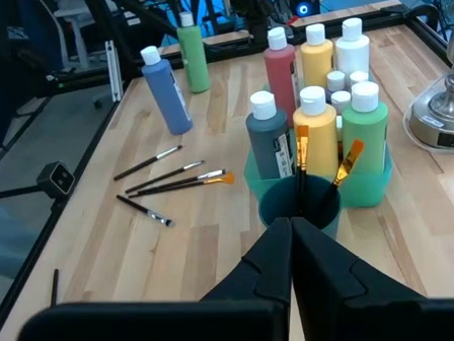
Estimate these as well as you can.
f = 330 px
Which is nearer to bumping into the bottom border of the picture: the yellow bottle at [317, 49] or the green bottle at [366, 113]?
[A] the yellow bottle [B] the green bottle
=> B
To approach the red bottle at [281, 52] from the side away from the green bottle at [366, 113], do I come in from the right or left, in the camera view?
[A] right [B] left
=> B
If the blue paint bottle at [157, 69] is nudged a bit to the left in the camera view, does the horizontal gap between it and the yellow bottle at [317, 49] shrink?
[A] yes [B] no
=> B
Which way do you tap the red bottle at [281, 52], right or left in this view, to close the gap between it and the blue paint bottle at [157, 69]?
[A] left [B] right
=> A
